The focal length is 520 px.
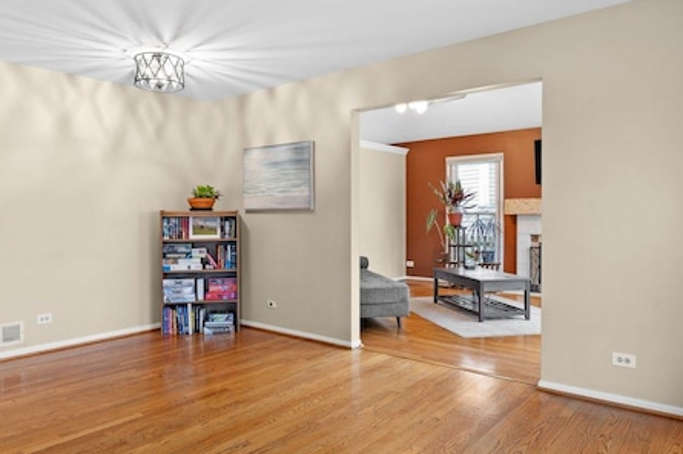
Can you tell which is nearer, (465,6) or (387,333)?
(465,6)

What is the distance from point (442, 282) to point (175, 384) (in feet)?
19.6

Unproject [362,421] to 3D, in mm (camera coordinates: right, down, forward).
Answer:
(122, 1158, 3125)

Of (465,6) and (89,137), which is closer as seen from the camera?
(465,6)

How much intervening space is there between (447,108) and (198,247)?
4.48 meters

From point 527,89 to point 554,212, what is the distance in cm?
377

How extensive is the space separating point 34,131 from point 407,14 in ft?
11.1

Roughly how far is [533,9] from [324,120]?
2.09 metres

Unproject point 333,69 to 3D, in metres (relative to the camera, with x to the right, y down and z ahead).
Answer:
(-0.08, -1.44, 4.79)

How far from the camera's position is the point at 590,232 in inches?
141

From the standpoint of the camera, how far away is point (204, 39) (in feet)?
12.5

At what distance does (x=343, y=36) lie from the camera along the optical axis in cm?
389

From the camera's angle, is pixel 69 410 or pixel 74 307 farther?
pixel 74 307

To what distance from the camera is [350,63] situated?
15.2 feet

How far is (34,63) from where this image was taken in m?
4.34

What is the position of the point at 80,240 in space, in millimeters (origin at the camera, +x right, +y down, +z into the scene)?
(-2504, 126, 4841)

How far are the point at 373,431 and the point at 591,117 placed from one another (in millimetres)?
2459

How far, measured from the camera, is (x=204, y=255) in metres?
5.44

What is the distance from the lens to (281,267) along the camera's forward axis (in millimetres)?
5384

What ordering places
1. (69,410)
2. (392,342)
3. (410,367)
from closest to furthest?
(69,410), (410,367), (392,342)

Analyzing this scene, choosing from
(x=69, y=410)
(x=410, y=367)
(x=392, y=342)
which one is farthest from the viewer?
(x=392, y=342)

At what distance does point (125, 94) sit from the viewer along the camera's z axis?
519 cm

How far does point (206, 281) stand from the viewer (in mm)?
5496
